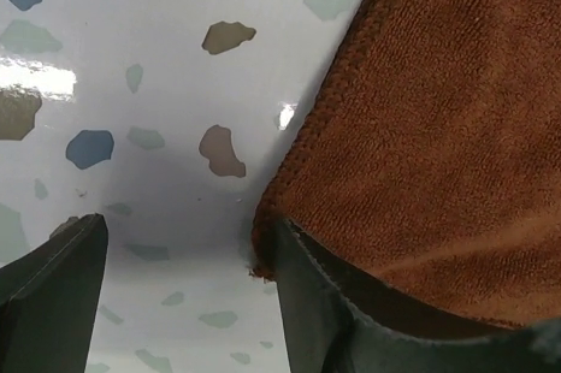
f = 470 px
In the gripper's forward direction, the gap from the tips to the dark brown towel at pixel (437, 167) measures 0.012 metres.
With respect to the gripper tips, the lateral displacement of the dark brown towel is 0.079 metres to the right.
